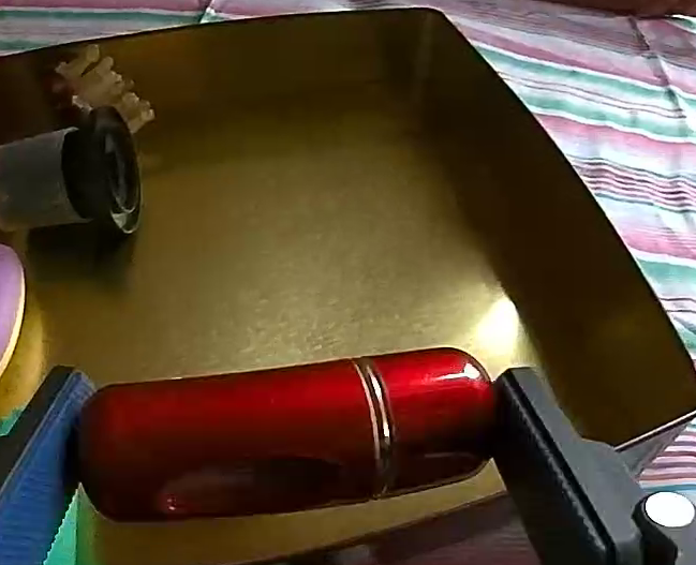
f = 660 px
Q: What depth does the camera see the surface at [669, 344] at in centimeters?
A: 22.2
Q: How do the surface at [149, 2] and the surface at [284, 504] compare, which is closer to the camera?
A: surface at [284, 504]
Q: Is the surface at [118, 157] farther from the camera than the surface at [196, 16], or is it the other way around?
A: surface at [196, 16]
Q: How far do you reckon the surface at [118, 157] is from the surface at [222, 327] in centimeters?
A: 9.2
Q: Next, the distance between the surface at [284, 504] and the surface at [528, 172]. Measure in centimeters.
A: 24.3
Q: Estimate the camera's range to the surface at [222, 327]. Measure in centimeters.
A: 28.0
Q: What's the depth to the surface at [528, 172] in centimeters?
A: 30.7
